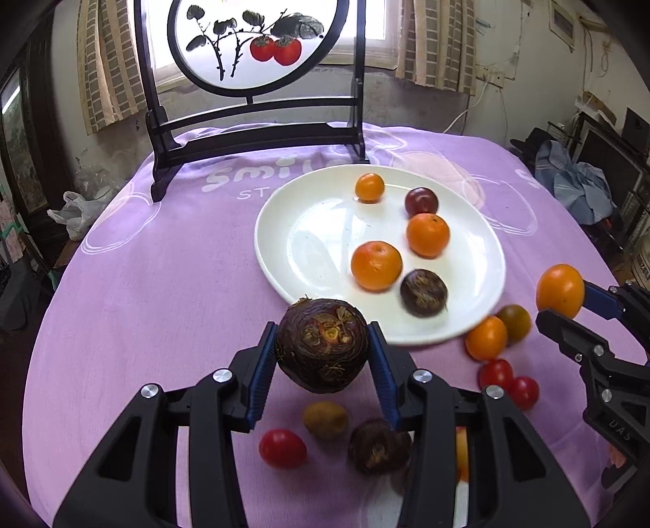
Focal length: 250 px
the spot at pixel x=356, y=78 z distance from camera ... 29 centimeters
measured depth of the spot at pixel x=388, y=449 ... 12 centimeters
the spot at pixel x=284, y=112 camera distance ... 86 centimeters
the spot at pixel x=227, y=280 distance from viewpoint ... 23 centimeters
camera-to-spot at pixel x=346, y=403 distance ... 16 centimeters
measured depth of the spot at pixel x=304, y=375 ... 10 centimeters
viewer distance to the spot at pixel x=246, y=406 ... 7 centimeters
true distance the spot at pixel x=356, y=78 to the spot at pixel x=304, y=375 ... 38 centimeters
